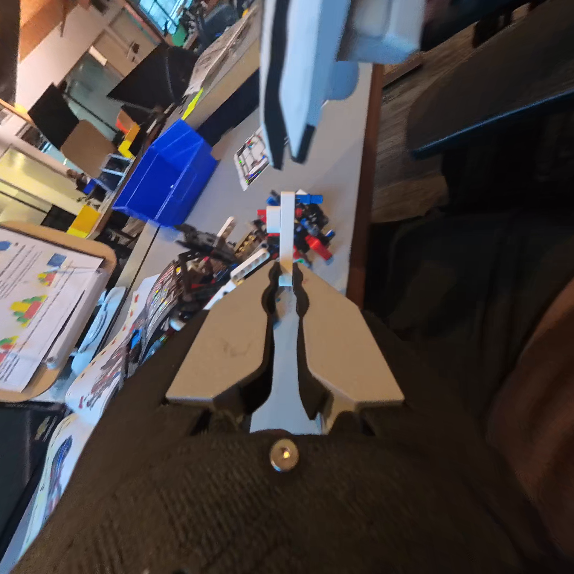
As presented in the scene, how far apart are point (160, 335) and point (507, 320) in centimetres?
28.6

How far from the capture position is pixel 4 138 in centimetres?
474.4

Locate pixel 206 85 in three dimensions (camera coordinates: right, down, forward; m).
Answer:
(-0.191, -0.478, 0.571)

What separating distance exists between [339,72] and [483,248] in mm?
187

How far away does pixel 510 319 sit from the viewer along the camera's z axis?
7.24 inches

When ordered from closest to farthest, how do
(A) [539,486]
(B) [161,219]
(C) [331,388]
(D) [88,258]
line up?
(C) [331,388]
(A) [539,486]
(B) [161,219]
(D) [88,258]

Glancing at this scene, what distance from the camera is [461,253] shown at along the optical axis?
0.225m

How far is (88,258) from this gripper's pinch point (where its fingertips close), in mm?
591

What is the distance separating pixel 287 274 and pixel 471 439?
0.108m

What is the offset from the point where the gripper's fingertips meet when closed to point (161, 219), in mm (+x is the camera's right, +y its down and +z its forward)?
(-256, -123, 340)

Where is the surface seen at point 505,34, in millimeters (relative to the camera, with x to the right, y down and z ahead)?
(159, -184, 176)

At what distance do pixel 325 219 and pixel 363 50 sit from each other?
13.3 cm

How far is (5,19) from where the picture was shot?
11.172 feet

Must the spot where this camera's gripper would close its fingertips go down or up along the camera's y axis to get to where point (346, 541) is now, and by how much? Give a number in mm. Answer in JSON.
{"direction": "down", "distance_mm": 57}

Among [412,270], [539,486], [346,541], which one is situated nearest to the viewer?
[346,541]

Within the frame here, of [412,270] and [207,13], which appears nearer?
[412,270]

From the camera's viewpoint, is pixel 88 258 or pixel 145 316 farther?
pixel 88 258

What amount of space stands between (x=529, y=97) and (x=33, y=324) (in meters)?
0.743

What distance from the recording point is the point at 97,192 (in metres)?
4.600

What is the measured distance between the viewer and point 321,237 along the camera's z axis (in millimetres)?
216

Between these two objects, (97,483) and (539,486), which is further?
(539,486)

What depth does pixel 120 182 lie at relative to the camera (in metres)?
1.749

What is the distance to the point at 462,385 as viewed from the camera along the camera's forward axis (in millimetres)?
185

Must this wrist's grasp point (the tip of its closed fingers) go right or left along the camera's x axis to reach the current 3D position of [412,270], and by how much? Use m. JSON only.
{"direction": "right", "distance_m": 0.128}

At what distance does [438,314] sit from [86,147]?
7.383 ft

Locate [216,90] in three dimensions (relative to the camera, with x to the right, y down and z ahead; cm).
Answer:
(-14.7, -41.2, 50.4)

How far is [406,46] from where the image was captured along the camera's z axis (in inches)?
4.12
